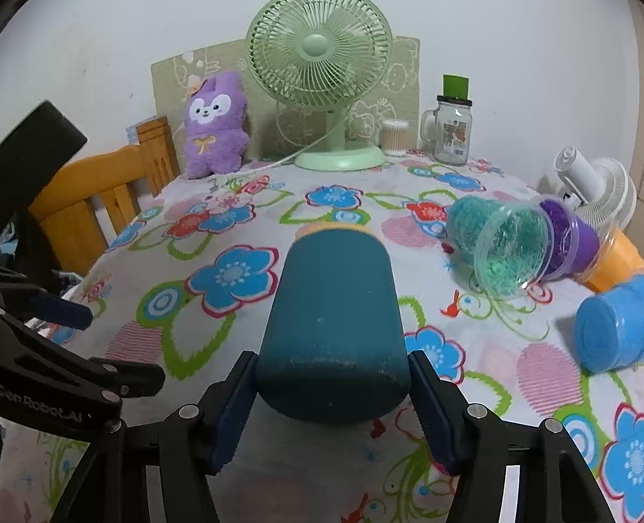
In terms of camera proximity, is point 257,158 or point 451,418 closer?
point 451,418

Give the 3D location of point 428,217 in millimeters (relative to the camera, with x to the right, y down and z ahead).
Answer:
(120, -51, 297)

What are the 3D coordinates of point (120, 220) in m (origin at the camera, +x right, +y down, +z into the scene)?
(-0.527, -0.118, 0.586)

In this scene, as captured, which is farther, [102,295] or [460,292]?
[102,295]

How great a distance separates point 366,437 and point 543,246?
0.19 m

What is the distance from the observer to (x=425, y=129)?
0.51 m

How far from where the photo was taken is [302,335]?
0.09 m

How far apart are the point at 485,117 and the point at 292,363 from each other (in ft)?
2.48

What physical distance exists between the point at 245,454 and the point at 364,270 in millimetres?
108

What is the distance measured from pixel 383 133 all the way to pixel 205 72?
41.0 cm

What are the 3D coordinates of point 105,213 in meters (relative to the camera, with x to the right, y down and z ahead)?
(-0.598, -0.148, 0.590)

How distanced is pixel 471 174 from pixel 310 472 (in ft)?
1.68

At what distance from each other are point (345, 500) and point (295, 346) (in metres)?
0.08

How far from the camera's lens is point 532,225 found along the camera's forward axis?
0.16 m

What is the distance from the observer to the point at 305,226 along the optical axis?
0.29 meters

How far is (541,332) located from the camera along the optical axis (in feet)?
0.49

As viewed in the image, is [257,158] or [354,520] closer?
[354,520]

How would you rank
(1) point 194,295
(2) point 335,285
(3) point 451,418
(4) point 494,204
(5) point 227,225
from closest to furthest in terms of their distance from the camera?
(3) point 451,418 → (2) point 335,285 → (4) point 494,204 → (1) point 194,295 → (5) point 227,225

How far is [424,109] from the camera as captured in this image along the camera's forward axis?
0.55m

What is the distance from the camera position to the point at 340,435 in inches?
4.57

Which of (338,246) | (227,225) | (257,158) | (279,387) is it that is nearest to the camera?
(279,387)

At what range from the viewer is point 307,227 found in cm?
28.9

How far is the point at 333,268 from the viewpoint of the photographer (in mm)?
122
